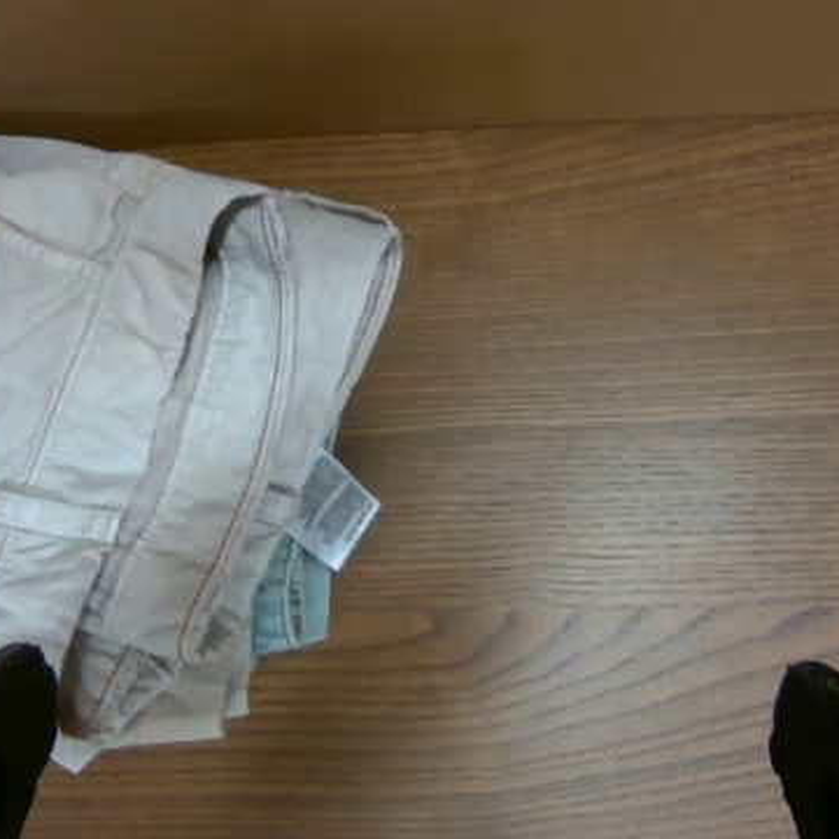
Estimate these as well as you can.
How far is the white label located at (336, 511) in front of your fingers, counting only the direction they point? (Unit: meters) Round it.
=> about 0.21 m
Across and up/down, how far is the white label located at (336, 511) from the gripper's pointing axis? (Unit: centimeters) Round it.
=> 4 cm to the left; 11 cm down
